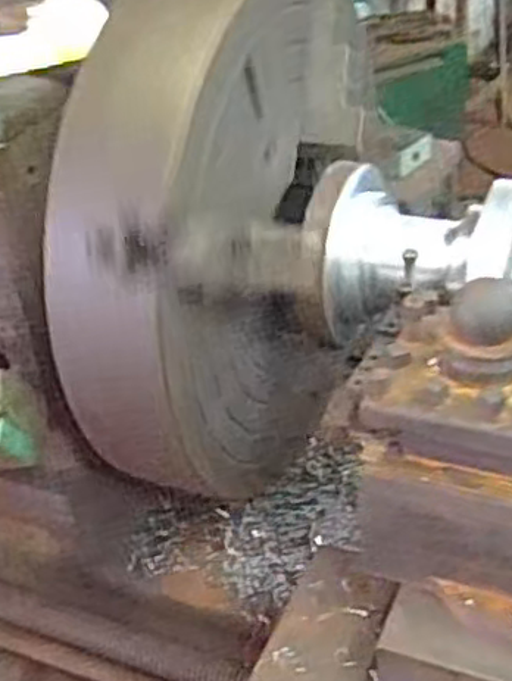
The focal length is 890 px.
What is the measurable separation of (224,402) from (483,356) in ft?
0.88

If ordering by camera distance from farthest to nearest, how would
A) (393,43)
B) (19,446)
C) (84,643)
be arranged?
(393,43) → (84,643) → (19,446)

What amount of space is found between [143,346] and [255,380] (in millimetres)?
184

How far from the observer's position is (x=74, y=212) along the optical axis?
664 millimetres

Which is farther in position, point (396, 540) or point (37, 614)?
point (37, 614)

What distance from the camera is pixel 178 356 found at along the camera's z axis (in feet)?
2.24

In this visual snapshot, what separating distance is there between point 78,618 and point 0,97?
0.55m

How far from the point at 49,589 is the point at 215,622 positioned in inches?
8.43

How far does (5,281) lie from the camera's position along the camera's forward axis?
0.81 metres

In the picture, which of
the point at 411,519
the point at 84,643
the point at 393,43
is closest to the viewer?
the point at 411,519

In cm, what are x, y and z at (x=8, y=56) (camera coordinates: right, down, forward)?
(-22.0, -25.0, 82.6)

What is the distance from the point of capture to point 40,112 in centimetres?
76.1

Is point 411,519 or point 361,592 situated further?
point 361,592

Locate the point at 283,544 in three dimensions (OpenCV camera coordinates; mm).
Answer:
(30, 229, 978)

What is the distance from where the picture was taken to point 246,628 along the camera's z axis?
86.6 cm

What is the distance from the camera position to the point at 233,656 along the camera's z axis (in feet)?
2.83

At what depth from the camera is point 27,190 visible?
2.540 feet

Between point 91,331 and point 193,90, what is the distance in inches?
7.46

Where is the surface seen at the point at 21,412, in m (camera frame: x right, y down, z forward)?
(-0.212, 0.066, 0.807)

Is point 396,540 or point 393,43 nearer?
point 396,540

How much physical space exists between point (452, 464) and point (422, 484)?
2.6 cm

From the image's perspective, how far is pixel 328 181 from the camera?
803 millimetres

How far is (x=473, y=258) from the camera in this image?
2.367 ft
